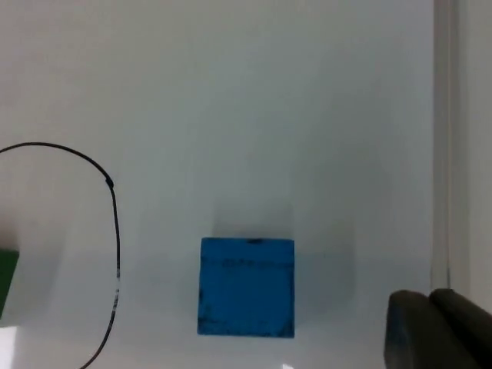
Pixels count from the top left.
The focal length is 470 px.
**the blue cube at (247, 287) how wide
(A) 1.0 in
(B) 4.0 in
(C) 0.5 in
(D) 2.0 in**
D

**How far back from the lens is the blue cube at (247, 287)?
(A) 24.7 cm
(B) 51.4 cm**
A

